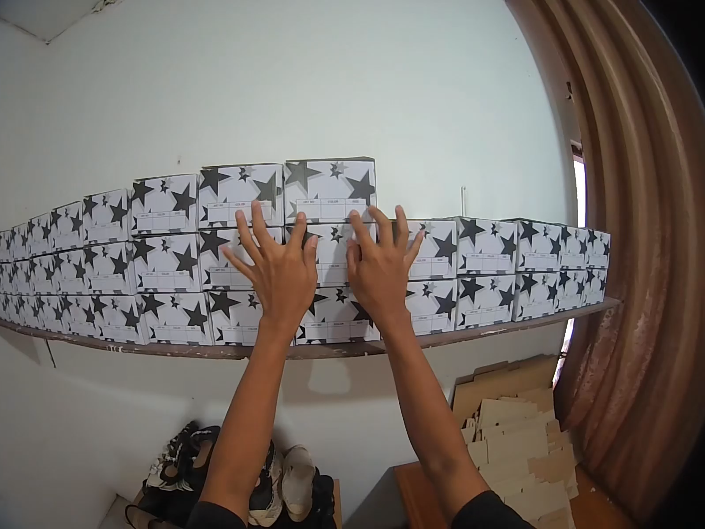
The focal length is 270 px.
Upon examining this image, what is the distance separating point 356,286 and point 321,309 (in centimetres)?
9.3

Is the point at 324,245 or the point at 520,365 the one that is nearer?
the point at 324,245

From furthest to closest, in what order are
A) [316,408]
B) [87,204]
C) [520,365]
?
[520,365] > [316,408] > [87,204]

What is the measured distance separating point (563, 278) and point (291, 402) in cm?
82.6

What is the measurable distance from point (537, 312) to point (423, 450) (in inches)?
15.32

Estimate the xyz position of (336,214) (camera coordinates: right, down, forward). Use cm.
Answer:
(-2.5, -7.7, 41.8)

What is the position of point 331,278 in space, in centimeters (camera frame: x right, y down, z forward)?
(-3.3, 2.3, 43.4)

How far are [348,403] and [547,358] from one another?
2.712 feet

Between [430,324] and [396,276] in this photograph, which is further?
[430,324]

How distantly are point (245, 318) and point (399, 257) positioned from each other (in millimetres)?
270

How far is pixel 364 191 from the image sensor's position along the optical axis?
418mm

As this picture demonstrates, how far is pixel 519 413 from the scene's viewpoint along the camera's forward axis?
2.400ft

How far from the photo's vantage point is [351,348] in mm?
436

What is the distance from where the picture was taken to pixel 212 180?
1.263 ft

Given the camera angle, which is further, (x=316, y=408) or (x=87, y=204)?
(x=316, y=408)

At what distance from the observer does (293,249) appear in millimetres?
361

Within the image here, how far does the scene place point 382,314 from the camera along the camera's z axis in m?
0.357

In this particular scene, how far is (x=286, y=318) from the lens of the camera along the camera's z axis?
0.341m

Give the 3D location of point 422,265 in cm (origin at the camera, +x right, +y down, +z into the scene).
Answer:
(11.8, 0.1, 45.2)

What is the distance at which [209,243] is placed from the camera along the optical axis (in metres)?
0.401

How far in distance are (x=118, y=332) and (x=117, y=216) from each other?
0.771ft

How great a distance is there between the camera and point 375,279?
1.193 feet

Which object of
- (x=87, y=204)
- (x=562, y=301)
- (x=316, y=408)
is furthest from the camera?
(x=316, y=408)
